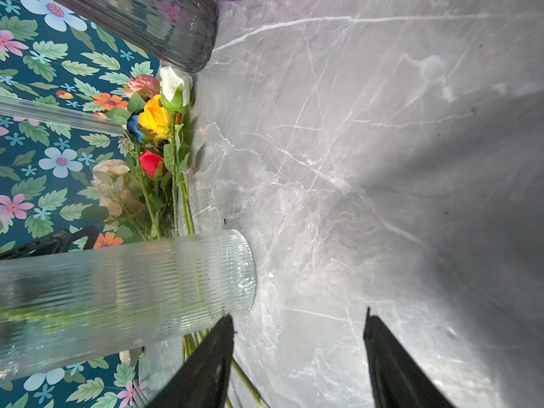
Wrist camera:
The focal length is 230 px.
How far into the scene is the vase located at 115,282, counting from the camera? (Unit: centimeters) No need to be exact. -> 18cm
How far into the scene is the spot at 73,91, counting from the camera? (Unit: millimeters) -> 684mm
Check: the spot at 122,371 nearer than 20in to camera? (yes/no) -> no
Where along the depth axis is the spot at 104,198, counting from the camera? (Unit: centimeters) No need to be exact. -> 49cm
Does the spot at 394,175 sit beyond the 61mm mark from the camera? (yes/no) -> yes
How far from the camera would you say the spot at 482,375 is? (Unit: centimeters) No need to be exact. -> 9cm
